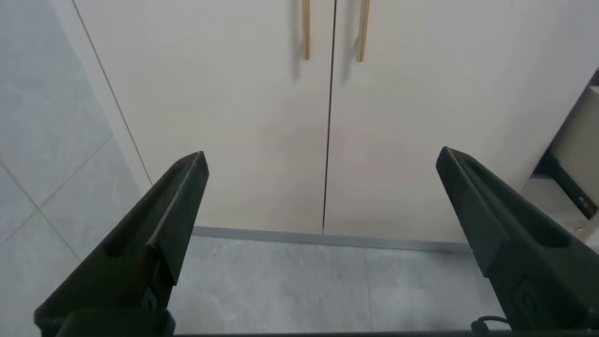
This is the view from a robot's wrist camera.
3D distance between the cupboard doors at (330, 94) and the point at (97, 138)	0.447 meters
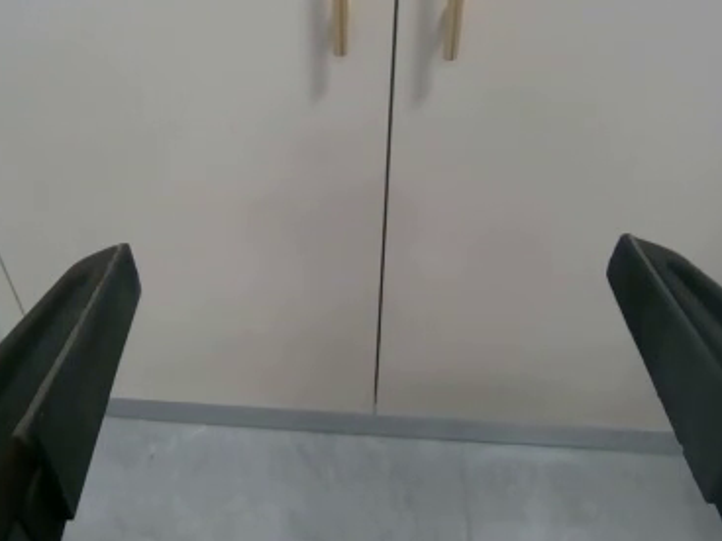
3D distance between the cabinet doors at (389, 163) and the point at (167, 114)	0.196 meters
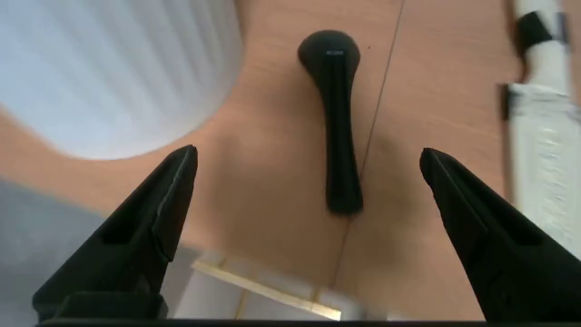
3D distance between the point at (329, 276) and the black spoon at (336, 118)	0.108 meters
